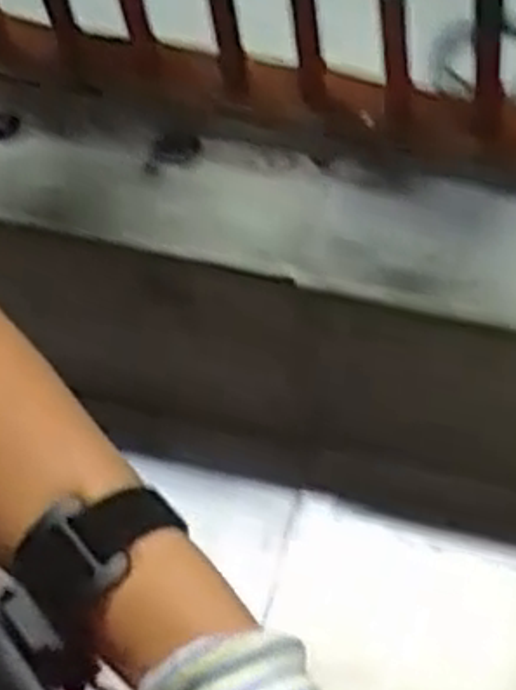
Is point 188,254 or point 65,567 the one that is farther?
point 188,254

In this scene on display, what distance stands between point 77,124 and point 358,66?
0.603 feet

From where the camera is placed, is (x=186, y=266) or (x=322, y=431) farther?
(x=322, y=431)

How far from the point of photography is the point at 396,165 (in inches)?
27.40

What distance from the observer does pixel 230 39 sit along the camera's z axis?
2.351 ft

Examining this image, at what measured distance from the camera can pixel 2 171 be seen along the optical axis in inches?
29.93

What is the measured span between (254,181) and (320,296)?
0.315ft

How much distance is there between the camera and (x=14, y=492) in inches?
15.76

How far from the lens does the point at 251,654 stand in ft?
1.172

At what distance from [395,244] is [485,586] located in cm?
24.0

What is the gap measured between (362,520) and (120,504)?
0.396 m

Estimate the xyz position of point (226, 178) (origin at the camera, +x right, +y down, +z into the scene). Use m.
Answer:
(-0.018, -0.101, 0.729)

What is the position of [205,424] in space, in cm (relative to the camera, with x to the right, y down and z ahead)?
(-3.7, 5.7, 83.2)

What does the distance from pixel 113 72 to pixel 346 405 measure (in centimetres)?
25.7

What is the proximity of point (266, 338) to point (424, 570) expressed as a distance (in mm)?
189

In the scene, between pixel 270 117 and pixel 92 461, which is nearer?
pixel 92 461

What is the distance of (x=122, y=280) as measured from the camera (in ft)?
2.451

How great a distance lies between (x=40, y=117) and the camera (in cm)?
77.0

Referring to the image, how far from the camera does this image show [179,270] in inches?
28.09

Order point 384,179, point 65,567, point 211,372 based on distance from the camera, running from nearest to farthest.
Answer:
point 65,567, point 384,179, point 211,372

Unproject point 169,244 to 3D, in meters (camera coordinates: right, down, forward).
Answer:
(-0.051, -0.058, 0.702)

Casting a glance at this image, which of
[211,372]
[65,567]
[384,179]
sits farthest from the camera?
[211,372]

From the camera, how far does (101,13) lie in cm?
73.8
